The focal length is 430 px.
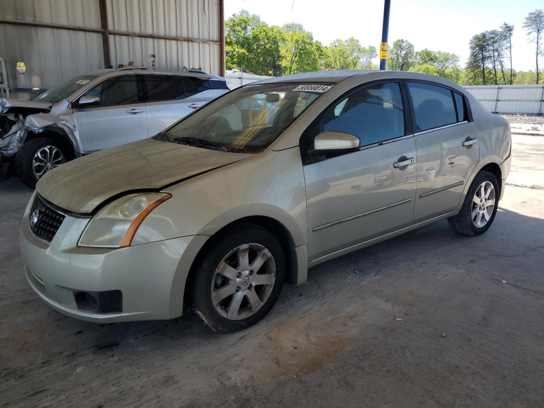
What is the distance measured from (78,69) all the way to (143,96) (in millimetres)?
4947

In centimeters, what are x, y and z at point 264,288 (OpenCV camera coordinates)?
(-5, 56, 281)

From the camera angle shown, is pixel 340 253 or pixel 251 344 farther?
pixel 340 253

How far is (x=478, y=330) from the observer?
2.78m

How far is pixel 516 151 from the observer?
11.0 metres

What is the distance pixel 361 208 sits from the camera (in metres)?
3.18

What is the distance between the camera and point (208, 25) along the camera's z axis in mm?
13156

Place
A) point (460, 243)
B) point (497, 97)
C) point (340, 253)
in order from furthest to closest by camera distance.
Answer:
1. point (497, 97)
2. point (460, 243)
3. point (340, 253)

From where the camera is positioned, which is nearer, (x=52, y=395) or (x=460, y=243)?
(x=52, y=395)

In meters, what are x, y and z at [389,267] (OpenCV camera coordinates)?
(1.03, 0.56, 3.75)

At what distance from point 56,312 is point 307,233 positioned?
1.82 meters

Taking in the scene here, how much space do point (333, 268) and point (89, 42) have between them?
33.2 ft

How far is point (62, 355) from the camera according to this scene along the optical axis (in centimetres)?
249

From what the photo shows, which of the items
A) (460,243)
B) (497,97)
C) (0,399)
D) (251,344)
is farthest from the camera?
(497,97)

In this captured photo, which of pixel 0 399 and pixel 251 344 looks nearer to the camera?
pixel 0 399

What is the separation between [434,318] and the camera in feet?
9.59

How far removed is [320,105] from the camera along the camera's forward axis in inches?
118

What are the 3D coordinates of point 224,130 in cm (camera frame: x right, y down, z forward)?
(-37, -57, 329)

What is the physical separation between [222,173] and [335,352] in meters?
1.26

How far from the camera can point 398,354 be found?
2516 mm

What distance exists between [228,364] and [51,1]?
1104 centimetres

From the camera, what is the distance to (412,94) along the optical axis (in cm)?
363

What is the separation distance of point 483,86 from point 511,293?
3320cm
